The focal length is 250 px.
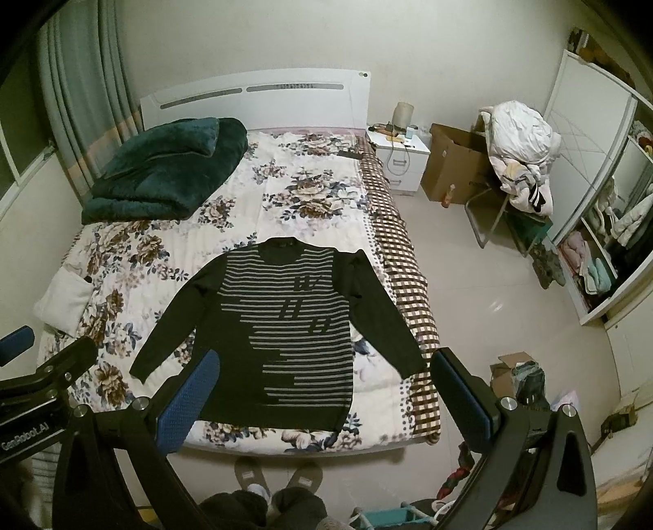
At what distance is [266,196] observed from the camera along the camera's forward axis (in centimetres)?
107.1

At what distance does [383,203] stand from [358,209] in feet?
0.447

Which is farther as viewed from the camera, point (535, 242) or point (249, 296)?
point (535, 242)

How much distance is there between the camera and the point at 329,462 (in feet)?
2.767

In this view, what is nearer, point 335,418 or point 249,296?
point 335,418

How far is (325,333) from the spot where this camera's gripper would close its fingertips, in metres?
0.589

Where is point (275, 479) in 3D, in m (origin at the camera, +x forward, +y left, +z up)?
(0.774, 0.206, -0.844)

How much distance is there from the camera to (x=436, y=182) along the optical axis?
1.755 meters

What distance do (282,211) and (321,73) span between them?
1173 millimetres

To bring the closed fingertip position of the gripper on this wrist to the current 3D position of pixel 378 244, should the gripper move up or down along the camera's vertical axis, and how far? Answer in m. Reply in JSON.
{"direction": "up", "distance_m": 0.155}

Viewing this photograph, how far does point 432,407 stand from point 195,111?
2.188 meters

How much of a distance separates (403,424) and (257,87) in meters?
2.009

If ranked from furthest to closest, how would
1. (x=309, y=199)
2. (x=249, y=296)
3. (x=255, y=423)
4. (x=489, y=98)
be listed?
(x=489, y=98) → (x=309, y=199) → (x=249, y=296) → (x=255, y=423)

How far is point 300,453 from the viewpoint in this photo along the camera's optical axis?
556 mm

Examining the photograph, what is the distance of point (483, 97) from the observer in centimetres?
138.5

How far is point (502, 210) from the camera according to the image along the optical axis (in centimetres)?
135.9

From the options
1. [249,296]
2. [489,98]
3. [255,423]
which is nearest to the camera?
[255,423]

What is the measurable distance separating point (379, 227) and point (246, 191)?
24.77 inches

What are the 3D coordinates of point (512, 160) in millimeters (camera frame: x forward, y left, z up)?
(1163, -1218, 753)

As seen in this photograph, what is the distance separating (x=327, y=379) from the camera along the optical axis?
63.4cm

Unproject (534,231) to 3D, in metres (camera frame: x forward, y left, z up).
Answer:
(1.528, -1.739, 0.371)

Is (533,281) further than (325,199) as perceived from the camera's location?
Yes

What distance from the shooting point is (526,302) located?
1.389 metres

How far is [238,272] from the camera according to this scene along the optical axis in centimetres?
81.6

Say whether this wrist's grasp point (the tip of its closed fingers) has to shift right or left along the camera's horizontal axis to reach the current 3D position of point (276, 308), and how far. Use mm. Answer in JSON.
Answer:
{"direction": "left", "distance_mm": 149}

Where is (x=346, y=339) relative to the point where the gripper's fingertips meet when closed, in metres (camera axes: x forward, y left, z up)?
(0.566, -0.061, -0.143)

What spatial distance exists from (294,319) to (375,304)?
248 millimetres
